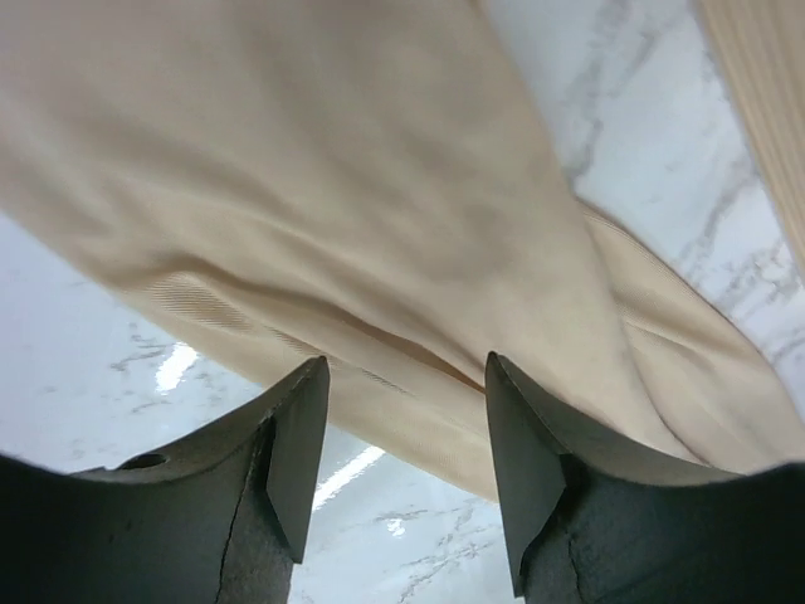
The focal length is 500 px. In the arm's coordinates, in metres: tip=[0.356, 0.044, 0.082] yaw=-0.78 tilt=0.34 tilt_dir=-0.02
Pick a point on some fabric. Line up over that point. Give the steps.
Fabric: at (297, 179)
Spot straight below the gripper: (362, 250)
Gap right in the image: about -0.022 m
Gap up in the image: about 0.034 m
Image right, in the arm's axes = (cos(yaw), sin(yaw)) = (cos(-0.78), sin(-0.78)) = (0.711, -0.703)
Image up, in the arm's axes = (-sin(yaw), cos(yaw)) = (0.703, 0.711)
Move = gap right * image right + gap up * image up = -0.022 * (0.711, -0.703) + 0.034 * (0.703, 0.711) = (0.008, 0.040) m
Goal = tip + move = (0.356, 0.044) + (0.008, 0.040) = (0.364, 0.084) m
Length of the move = sqrt(0.008^2 + 0.040^2) = 0.041 m
Lined up already (within 0.02 m)? 0.041 >= 0.02, so no
